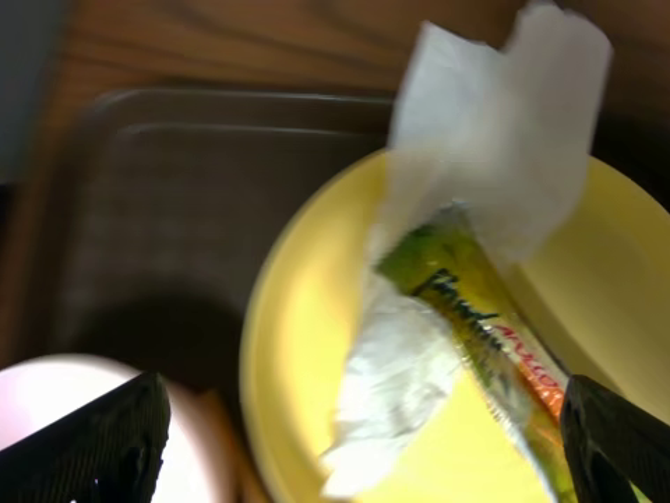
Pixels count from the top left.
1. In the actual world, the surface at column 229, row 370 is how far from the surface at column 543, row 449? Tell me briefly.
~132 millimetres
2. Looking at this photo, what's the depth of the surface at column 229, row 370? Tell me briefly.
Looks like 203 millimetres.
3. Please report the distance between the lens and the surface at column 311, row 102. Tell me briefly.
Roughly 216 millimetres.
